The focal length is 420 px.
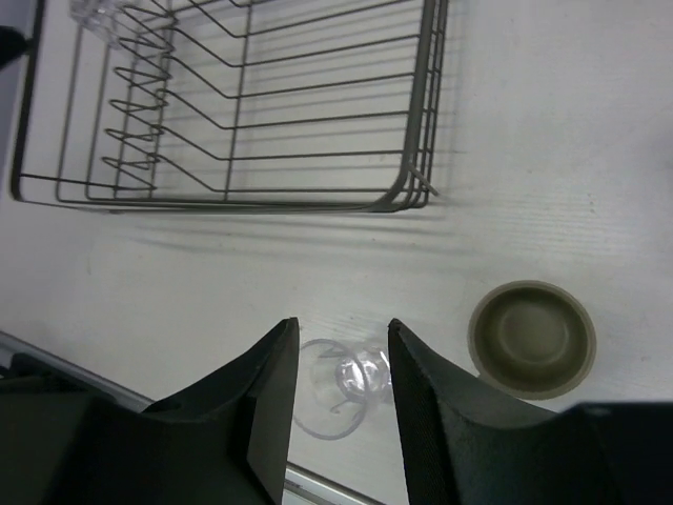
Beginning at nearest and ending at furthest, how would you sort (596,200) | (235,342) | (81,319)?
(596,200), (235,342), (81,319)

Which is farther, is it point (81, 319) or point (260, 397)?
point (81, 319)

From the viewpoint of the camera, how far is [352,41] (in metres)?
0.354

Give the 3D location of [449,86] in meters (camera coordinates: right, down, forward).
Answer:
(0.079, -0.131, 0.312)

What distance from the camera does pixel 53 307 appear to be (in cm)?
54.0

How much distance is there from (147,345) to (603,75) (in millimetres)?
476

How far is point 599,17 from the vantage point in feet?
0.882

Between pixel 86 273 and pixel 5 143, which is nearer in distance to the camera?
pixel 86 273

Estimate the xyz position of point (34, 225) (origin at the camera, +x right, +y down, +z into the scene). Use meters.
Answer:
(-0.438, -0.047, 0.575)

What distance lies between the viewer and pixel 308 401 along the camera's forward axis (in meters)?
0.350

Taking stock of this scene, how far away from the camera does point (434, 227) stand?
0.310 metres

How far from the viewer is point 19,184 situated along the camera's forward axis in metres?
0.395

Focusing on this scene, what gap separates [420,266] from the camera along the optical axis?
31.4cm

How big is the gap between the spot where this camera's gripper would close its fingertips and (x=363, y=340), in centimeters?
18.8

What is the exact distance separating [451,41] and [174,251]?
0.332 meters

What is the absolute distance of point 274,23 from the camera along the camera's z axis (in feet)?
1.298

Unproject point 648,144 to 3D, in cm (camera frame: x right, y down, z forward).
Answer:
(18.7, -7.1, 25.2)

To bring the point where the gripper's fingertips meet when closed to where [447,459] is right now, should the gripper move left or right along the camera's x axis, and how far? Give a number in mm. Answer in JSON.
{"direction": "right", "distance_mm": 17}

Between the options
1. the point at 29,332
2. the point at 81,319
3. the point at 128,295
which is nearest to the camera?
the point at 128,295

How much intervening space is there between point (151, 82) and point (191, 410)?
50.1 cm

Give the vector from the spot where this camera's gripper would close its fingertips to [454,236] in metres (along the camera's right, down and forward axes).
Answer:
(0.082, -0.035, 0.154)

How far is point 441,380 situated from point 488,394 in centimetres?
1.1

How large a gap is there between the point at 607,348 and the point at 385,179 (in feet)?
0.634

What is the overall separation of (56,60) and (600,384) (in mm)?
742

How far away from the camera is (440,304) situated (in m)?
0.305

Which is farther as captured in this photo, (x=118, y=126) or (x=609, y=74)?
(x=118, y=126)

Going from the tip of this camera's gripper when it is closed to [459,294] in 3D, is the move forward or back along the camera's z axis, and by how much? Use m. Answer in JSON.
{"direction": "forward", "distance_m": 0.150}
